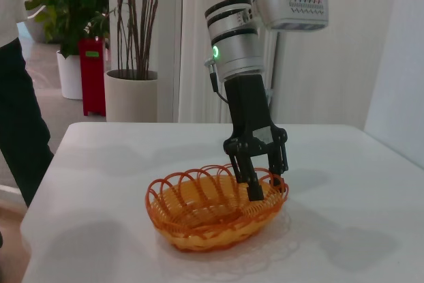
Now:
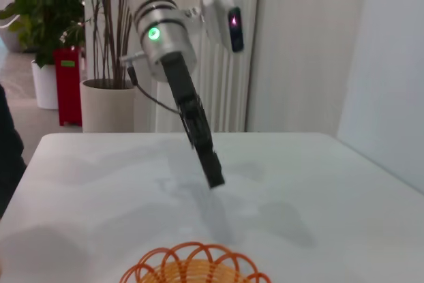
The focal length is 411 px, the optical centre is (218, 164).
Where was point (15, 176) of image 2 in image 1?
[41, 164]
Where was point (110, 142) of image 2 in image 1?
[135, 131]
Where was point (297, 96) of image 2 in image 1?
[323, 87]
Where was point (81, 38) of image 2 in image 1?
[105, 29]
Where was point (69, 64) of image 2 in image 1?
[94, 55]
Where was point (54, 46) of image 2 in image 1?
[79, 36]
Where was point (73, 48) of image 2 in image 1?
[97, 38]
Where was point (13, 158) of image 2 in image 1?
[41, 146]
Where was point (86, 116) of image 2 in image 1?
[110, 106]
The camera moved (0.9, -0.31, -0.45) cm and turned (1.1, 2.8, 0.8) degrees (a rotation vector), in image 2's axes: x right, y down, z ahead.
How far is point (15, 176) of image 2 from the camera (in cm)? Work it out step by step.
In image 1: (41, 164)
Lens distortion: small
With the camera's turn undone = (41, 164) rotated by (-1.1, -2.8, -0.8) degrees = (17, 175)
Disparity in x = 17 - 15 = 2 px, too small to triangulate
Estimated depth ~ 133.0 cm
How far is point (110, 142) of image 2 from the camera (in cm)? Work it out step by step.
In image 1: (135, 131)
Lens distortion: small
With the camera's turn undone = (135, 131) rotated by (-1.1, -2.8, -0.8) degrees = (114, 140)
Disparity in x = 114 - 110 = 4 px, too small to triangulate
Estimated depth ~ 78.5 cm
